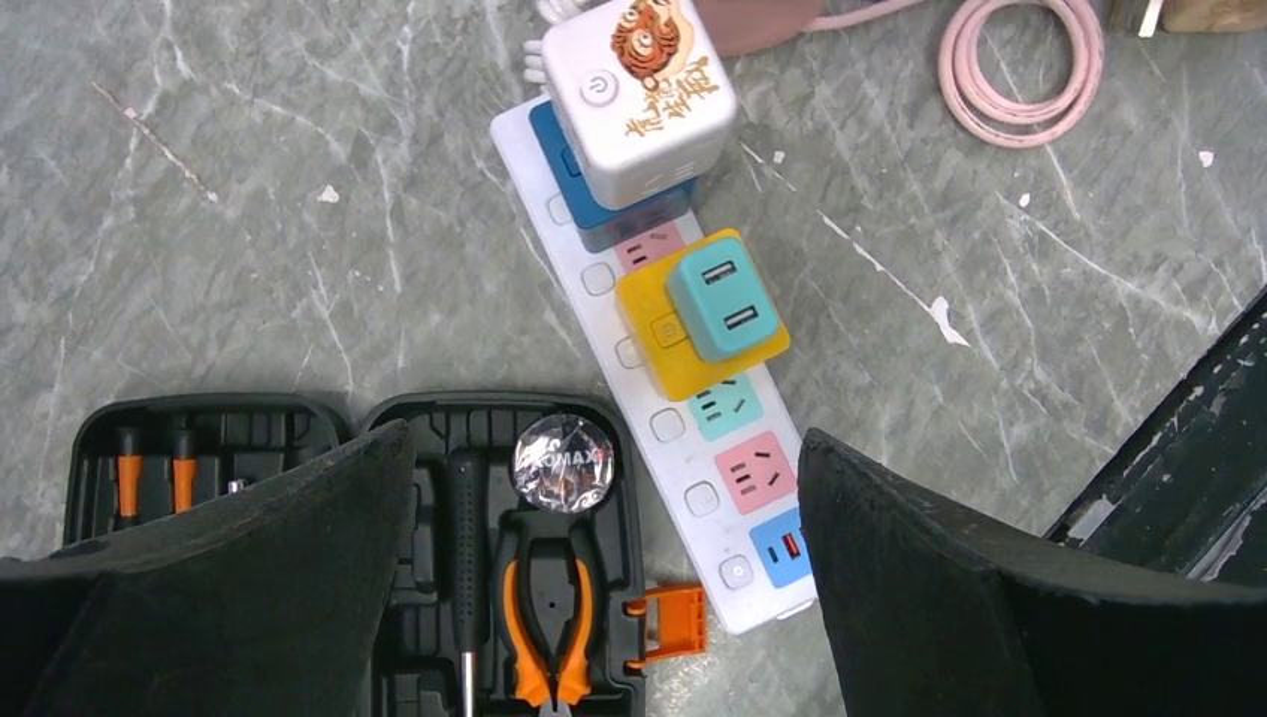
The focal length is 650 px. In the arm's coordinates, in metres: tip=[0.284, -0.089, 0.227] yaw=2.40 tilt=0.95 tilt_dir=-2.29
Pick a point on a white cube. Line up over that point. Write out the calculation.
White cube: pixel (640, 88)
Spot straight below the gripper: (629, 420)
Error right in the picture ~ 0.005 m
Error up in the picture ~ 0.116 m
Picture right, in the arm's axes = (cos(yaw), sin(yaw)) = (cos(2.40), sin(2.40)) = (-0.737, 0.675)
Picture up, in the arm's axes = (-sin(yaw), cos(yaw)) = (-0.675, -0.737)
Move = error right * picture right + error up * picture up = 0.005 * (-0.737, 0.675) + 0.116 * (-0.675, -0.737) = (-0.082, -0.082) m
New position = tip + move = (0.284, -0.089) + (-0.082, -0.082) = (0.202, -0.171) m
Distance to move = sqrt((-0.082)**2 + (-0.082)**2) = 0.116 m
Lined up already (within 0.02 m)? 0.116 >= 0.02, so no
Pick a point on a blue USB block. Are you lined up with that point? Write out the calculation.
Blue USB block: pixel (723, 305)
Spot straight below the gripper: (629, 420)
Error right in the picture ~ 0.036 m
Error up in the picture ~ 0.044 m
Picture right, in the arm's axes = (cos(yaw), sin(yaw)) = (cos(2.40), sin(2.40)) = (-0.737, 0.675)
Picture up, in the arm's axes = (-sin(yaw), cos(yaw)) = (-0.675, -0.737)
Move = error right * picture right + error up * picture up = 0.036 * (-0.737, 0.675) + 0.044 * (-0.675, -0.737) = (-0.056, -0.008) m
New position = tip + move = (0.284, -0.089) + (-0.056, -0.008) = (0.228, -0.097) m
Distance to move = sqrt((-0.056)**2 + (-0.008)**2) = 0.057 m
Lined up (within 0.02 m)? 0.057 >= 0.02, so no
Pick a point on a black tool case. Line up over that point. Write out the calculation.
Black tool case: pixel (262, 432)
Spot straight below the gripper: (629, 420)
Error right in the picture ~ -0.199 m
Error up in the picture ~ -0.010 m
Picture right, in the arm's axes = (cos(yaw), sin(yaw)) = (cos(2.40), sin(2.40)) = (-0.737, 0.675)
Picture up, in the arm's axes = (-sin(yaw), cos(yaw)) = (-0.675, -0.737)
Move = error right * picture right + error up * picture up = -0.199 * (-0.737, 0.675) + (-0.010) * (-0.675, -0.737) = (0.153, -0.127) m
New position = tip + move = (0.284, -0.089) + (0.153, -0.127) = (0.437, -0.216) m
Distance to move = sqrt(0.153**2 + (-0.127)**2) = 0.199 m
Lined up already (within 0.02 m)? 0.199 >= 0.02, so no
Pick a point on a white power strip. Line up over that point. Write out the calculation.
White power strip: pixel (705, 477)
Spot straight below the gripper: (629, 420)
Error right in the picture ~ 0.040 m
Error up in the picture ~ -0.029 m
Picture right, in the arm's axes = (cos(yaw), sin(yaw)) = (cos(2.40), sin(2.40)) = (-0.737, 0.675)
Picture up, in the arm's axes = (-sin(yaw), cos(yaw)) = (-0.675, -0.737)
Move = error right * picture right + error up * picture up = 0.040 * (-0.737, 0.675) + (-0.029) * (-0.675, -0.737) = (-0.010, 0.048) m
New position = tip + move = (0.284, -0.089) + (-0.010, 0.048) = (0.274, -0.041) m
Distance to move = sqrt((-0.010)**2 + 0.048**2) = 0.049 m
Lined up already (within 0.02 m)? 0.049 >= 0.02, so no
